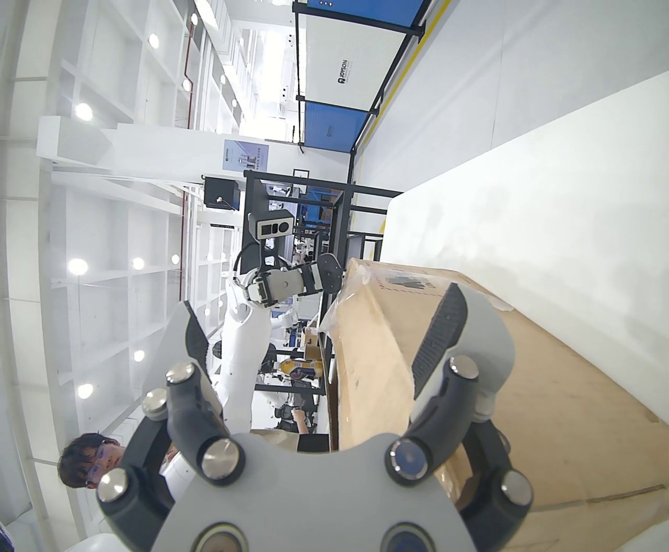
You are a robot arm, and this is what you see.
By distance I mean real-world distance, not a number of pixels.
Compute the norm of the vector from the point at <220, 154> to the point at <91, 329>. around 10.3 feet
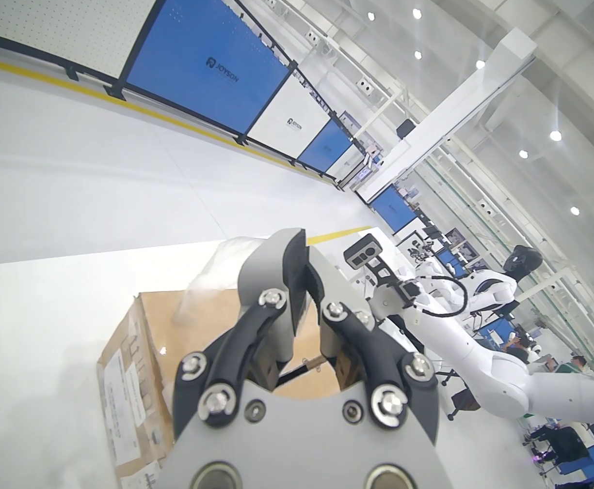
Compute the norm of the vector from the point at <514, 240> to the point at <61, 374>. around 28.1 feet
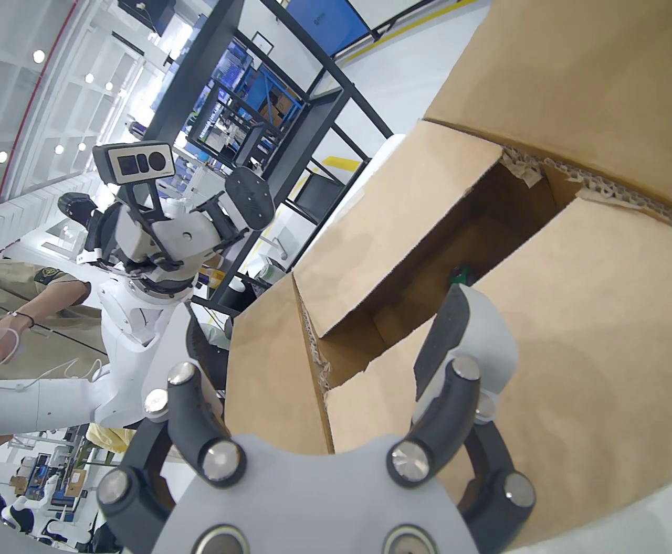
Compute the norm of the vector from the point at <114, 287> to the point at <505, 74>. around 1.5 feet
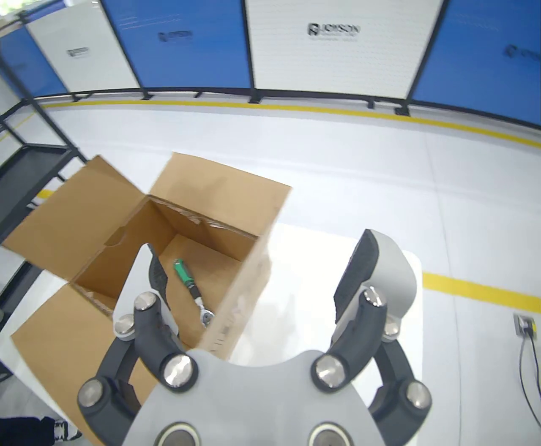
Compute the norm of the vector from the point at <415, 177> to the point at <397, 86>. around 3.5 feet
